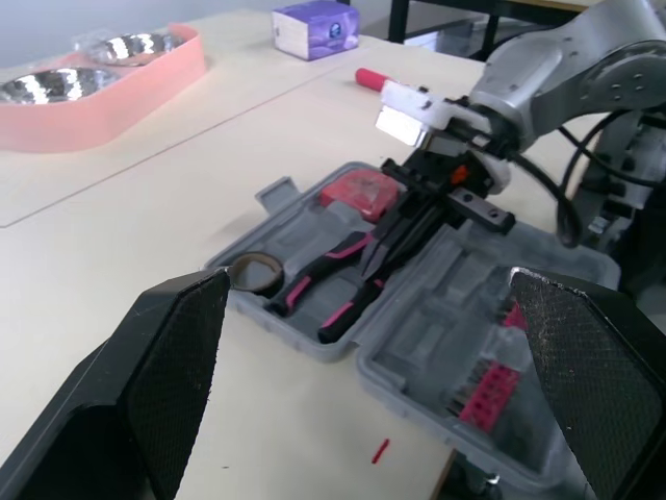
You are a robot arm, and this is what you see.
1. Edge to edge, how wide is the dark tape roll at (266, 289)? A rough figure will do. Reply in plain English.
I'd say 0.04 m.
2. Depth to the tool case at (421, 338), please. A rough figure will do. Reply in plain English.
About 0.27 m.
